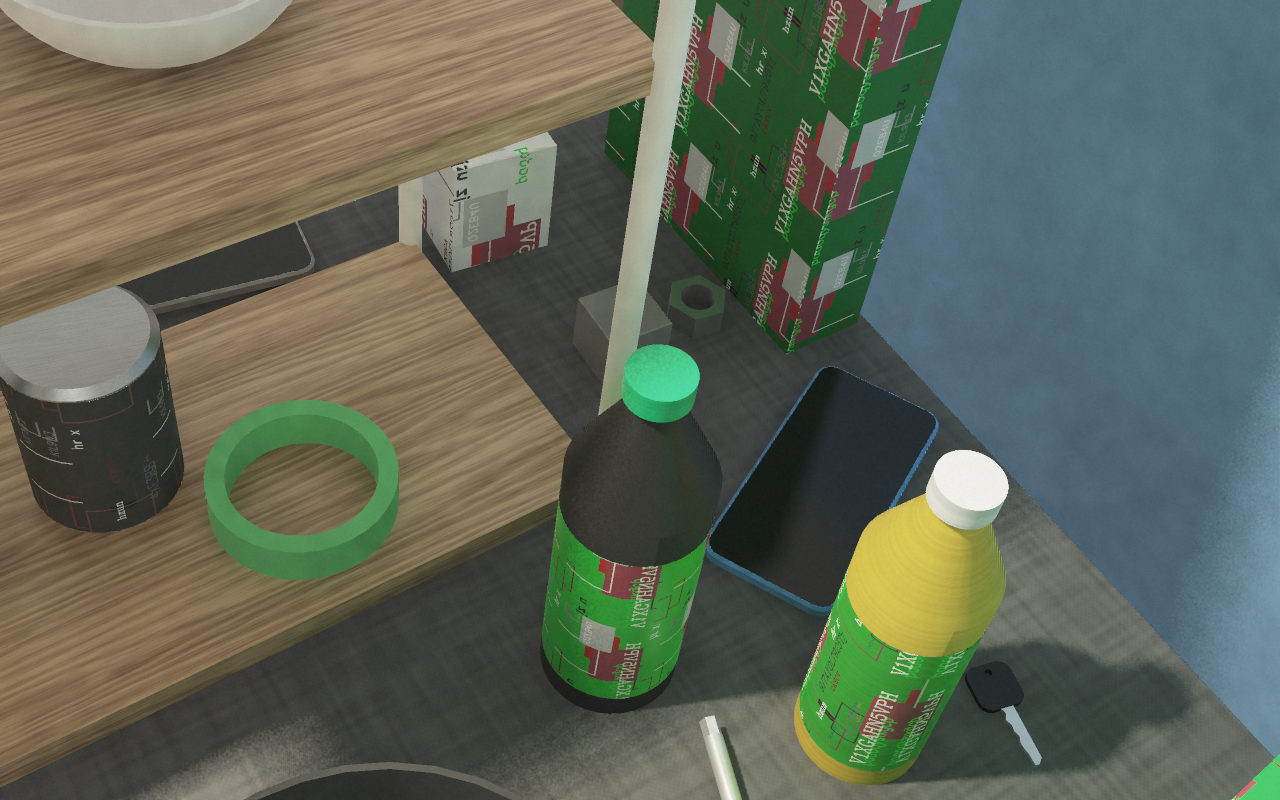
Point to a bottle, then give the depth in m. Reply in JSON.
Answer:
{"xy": [630, 539], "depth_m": 0.648}

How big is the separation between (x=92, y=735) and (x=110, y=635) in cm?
4.8

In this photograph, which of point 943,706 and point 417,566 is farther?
point 417,566

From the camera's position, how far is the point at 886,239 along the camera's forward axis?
1.309 metres

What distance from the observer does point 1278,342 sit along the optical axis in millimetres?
996

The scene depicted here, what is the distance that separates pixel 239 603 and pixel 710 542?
0.242 m

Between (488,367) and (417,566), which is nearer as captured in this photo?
(417,566)

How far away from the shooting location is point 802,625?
2.645ft

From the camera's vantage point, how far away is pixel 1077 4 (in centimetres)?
103.6

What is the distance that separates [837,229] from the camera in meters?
0.857

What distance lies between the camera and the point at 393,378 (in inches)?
33.83

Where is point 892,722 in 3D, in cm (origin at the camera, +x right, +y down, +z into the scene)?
(11.4, 14.5, 70.4)

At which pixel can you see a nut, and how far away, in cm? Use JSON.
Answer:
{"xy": [698, 296], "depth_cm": 93.9}

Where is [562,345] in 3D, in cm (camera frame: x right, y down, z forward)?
(-4.5, -3.2, 91.1)

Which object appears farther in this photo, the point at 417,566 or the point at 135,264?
the point at 417,566

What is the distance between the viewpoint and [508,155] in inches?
34.98

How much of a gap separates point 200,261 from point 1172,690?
0.588 meters

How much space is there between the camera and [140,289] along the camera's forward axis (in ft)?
2.921

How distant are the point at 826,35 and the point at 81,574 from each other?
0.453 meters
